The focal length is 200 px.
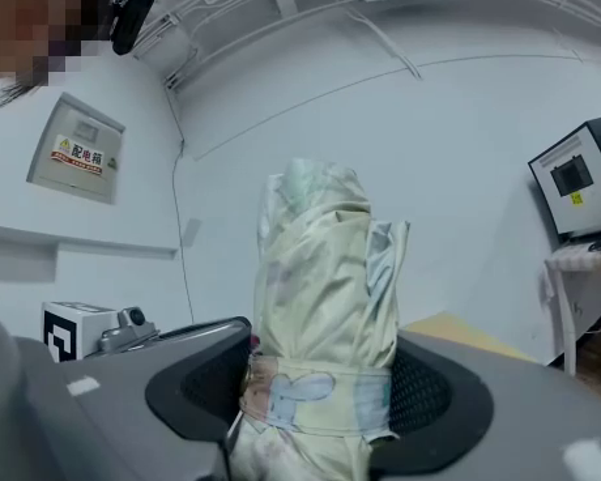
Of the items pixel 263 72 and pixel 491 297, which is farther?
pixel 263 72

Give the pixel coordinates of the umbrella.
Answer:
(318, 348)

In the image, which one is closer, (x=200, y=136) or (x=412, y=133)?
(x=412, y=133)

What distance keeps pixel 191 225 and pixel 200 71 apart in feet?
4.774

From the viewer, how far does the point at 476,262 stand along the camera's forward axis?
2.464 feet

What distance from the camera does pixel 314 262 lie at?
79 mm

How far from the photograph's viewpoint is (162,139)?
122.0cm

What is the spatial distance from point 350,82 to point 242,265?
134.6cm

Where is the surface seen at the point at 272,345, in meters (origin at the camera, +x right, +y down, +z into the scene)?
(-0.012, 0.044, 0.076)

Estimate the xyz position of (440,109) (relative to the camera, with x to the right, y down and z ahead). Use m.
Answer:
(0.823, -0.779, 0.864)

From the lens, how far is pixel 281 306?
7.9cm

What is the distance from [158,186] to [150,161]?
18.6 centimetres

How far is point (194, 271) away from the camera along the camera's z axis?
122.5cm

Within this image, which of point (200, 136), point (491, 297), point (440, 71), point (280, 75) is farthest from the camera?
point (200, 136)

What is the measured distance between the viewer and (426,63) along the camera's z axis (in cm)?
90.3

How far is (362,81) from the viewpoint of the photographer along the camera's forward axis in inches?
40.24

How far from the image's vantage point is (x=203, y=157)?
1.315m

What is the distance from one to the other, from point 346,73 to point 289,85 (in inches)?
16.05
